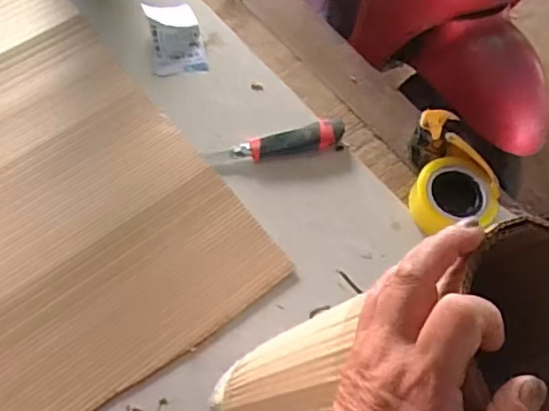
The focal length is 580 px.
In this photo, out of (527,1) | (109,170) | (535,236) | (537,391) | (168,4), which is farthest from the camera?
(527,1)

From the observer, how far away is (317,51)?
94.9 cm

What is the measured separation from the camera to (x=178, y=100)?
89.9cm

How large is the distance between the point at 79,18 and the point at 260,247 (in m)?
0.504

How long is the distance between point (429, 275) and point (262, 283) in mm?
486

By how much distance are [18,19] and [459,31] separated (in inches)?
31.88

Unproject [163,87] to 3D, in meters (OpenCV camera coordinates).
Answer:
(-0.172, -0.184, 0.909)

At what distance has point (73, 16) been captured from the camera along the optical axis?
0.969 meters

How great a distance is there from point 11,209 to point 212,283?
0.972ft

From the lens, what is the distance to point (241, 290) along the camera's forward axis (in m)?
0.769

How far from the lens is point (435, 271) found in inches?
11.99

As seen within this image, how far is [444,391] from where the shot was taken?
0.898ft

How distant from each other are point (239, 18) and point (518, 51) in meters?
0.576

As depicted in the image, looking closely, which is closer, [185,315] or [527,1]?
[185,315]

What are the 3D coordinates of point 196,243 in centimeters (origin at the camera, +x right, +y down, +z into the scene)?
(-10.6, 5.1, 79.7)

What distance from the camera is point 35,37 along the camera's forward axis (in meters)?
0.953

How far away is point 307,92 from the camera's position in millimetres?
922

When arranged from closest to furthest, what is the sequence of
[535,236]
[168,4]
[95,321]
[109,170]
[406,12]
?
[535,236] → [95,321] → [109,170] → [168,4] → [406,12]

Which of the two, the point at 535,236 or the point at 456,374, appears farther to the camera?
the point at 535,236

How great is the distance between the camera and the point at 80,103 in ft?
2.922

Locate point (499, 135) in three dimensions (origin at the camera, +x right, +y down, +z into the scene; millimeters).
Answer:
(472, -146, 1202)

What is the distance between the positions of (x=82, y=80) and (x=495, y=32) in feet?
2.556

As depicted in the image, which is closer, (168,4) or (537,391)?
(537,391)
